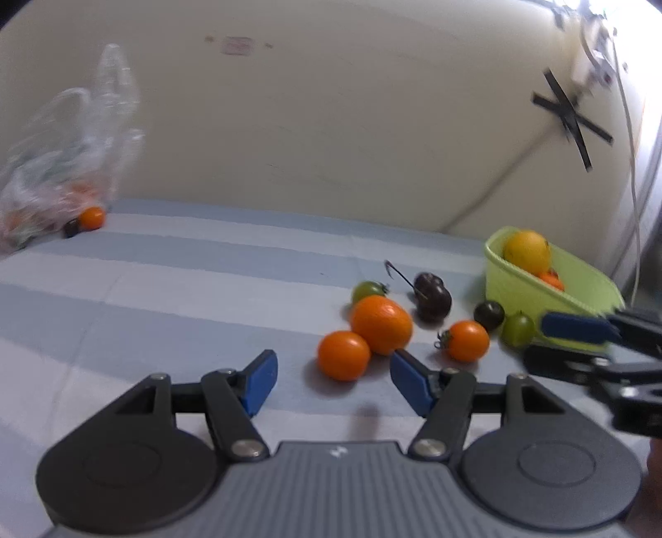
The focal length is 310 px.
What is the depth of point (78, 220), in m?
0.257
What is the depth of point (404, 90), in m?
0.330
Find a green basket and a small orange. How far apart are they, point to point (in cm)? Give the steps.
Green basket: pixel (589, 294), depth ≈ 29.9 cm
Small orange: pixel (380, 320), depth ≈ 18.1 cm
Difference across the image ≈ 30.0 cm
Depth difference = 29.9 − 18.1 = 11.8 cm
Straight-line distance = √(difference across the image² + depth difference²) = √(30.0² + 11.8²) = 32.2 cm
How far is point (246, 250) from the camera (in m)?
0.286
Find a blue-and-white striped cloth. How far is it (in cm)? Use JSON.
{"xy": [182, 290], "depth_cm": 21.7}
